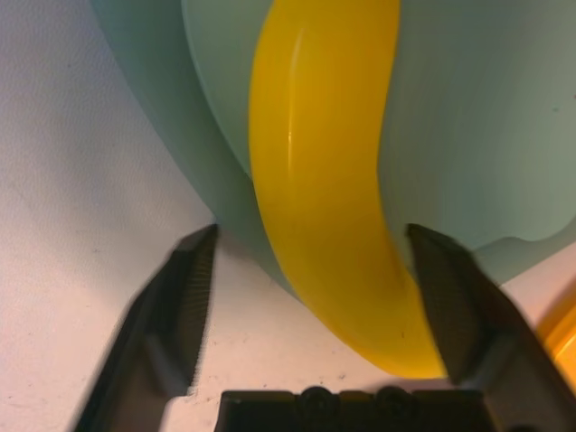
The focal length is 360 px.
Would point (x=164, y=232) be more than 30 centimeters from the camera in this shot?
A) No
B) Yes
A)
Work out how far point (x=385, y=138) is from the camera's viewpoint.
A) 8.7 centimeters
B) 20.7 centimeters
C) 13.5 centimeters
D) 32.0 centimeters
C)
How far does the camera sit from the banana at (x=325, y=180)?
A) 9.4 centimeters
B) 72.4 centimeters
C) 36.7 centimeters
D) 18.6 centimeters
A)
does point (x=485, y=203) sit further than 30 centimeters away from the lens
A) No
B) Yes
A)
